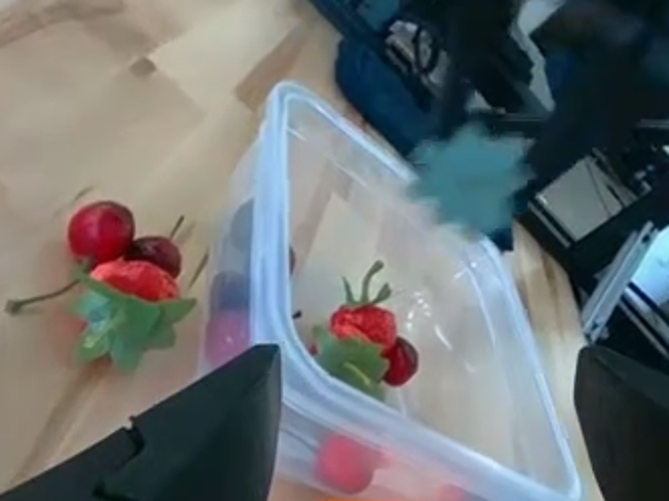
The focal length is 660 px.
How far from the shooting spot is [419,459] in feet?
0.678

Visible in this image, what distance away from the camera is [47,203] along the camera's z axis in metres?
0.218

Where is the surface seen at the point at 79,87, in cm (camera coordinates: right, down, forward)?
(-10.0, -6.4, 26.3)

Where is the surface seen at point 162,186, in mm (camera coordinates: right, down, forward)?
(-67, -25, 263)

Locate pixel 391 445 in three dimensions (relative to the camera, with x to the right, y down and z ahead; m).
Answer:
(0.018, 0.060, 0.201)

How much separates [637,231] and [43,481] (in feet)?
1.773

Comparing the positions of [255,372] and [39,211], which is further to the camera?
[39,211]

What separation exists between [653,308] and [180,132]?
20.12 inches

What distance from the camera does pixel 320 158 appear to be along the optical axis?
33.1 cm

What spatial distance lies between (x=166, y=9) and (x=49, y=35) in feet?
0.306

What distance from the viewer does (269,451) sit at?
96mm

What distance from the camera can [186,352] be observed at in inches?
8.76

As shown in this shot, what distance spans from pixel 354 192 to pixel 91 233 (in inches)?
6.40

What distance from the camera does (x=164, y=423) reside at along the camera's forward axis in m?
0.077

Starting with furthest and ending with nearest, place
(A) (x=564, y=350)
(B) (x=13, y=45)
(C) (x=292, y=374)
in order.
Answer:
(A) (x=564, y=350) → (B) (x=13, y=45) → (C) (x=292, y=374)

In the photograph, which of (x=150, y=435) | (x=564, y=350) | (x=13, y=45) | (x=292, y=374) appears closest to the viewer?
(x=150, y=435)

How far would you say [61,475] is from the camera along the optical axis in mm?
65

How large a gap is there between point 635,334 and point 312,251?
15.09 inches

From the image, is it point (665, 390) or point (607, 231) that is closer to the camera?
point (665, 390)

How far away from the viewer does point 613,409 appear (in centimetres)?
9.0

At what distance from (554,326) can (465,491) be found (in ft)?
0.898

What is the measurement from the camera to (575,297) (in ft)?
1.751
